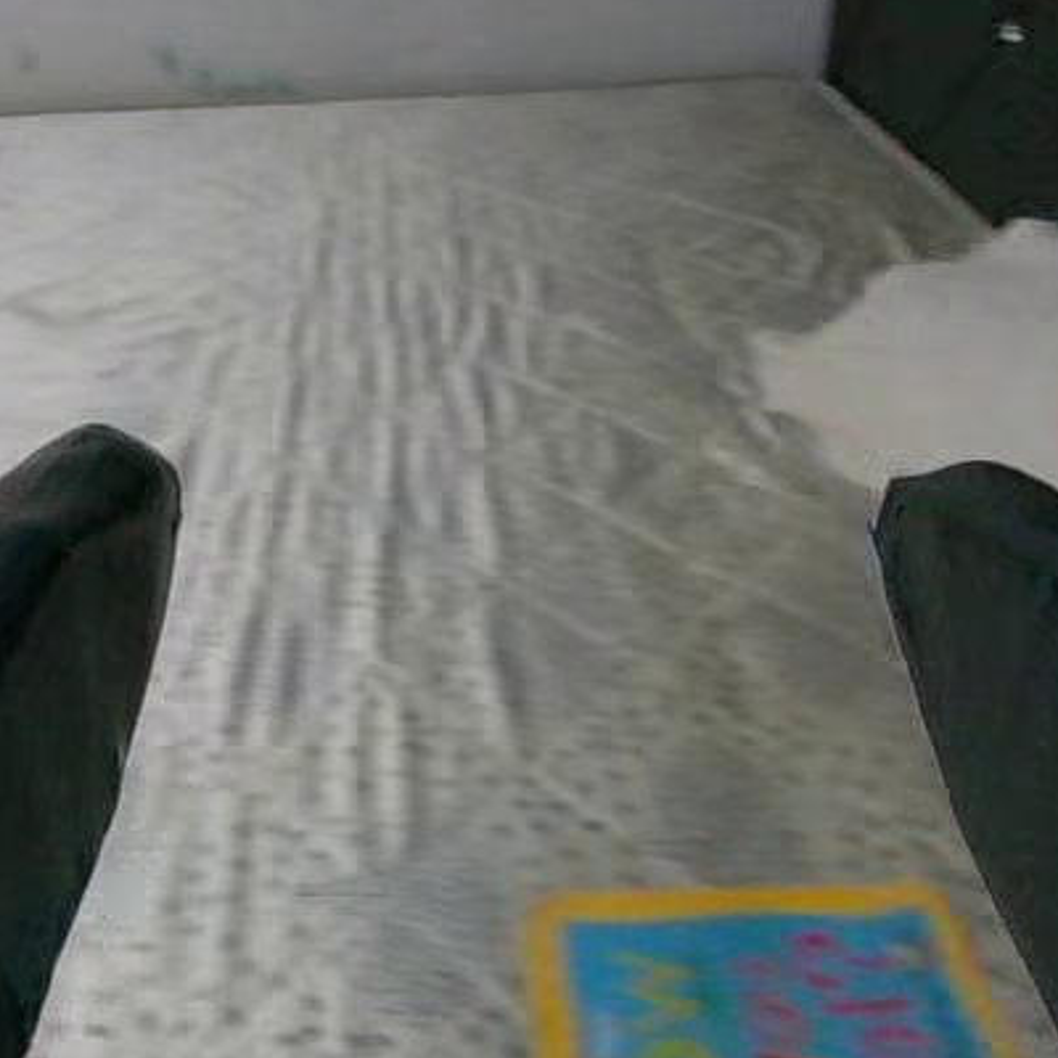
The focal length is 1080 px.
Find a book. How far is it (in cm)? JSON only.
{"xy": [760, 990], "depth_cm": 44.8}
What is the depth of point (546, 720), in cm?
57.0
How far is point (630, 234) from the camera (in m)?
1.053
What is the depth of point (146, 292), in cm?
98.9
